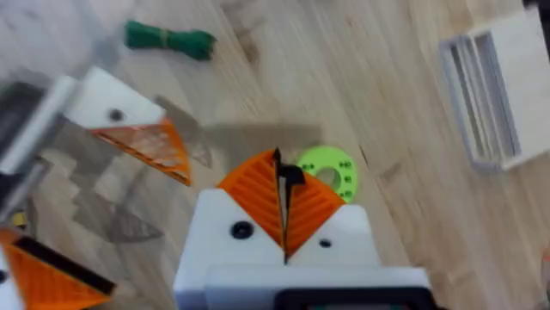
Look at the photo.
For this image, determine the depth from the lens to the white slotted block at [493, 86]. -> 41.9 cm.
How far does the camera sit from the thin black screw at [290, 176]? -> 18.0 cm.
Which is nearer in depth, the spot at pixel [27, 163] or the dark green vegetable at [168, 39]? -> The spot at pixel [27, 163].
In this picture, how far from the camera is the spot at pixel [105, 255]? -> 38.9 cm.
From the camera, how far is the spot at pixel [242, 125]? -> 40.5 cm.
